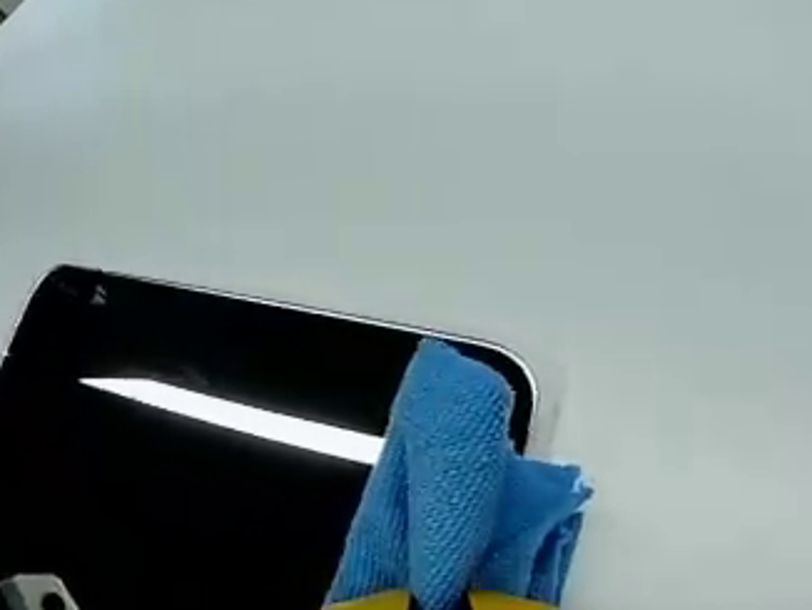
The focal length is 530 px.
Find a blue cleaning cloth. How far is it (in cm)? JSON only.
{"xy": [457, 519], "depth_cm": 9.6}
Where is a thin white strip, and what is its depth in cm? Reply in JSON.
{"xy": [327, 439], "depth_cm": 15.0}
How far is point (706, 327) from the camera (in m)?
0.149
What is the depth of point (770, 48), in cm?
20.1
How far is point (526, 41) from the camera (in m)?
0.220
